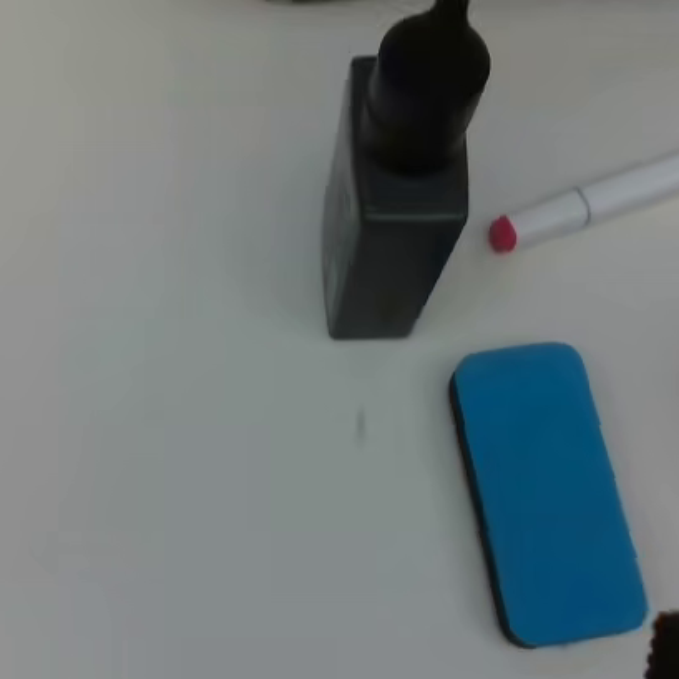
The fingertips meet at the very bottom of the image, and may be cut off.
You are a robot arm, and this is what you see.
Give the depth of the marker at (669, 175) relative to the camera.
0.449 m.
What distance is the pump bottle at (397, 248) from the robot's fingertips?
0.220 m.
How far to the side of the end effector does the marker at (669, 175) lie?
0.171 m to the right.
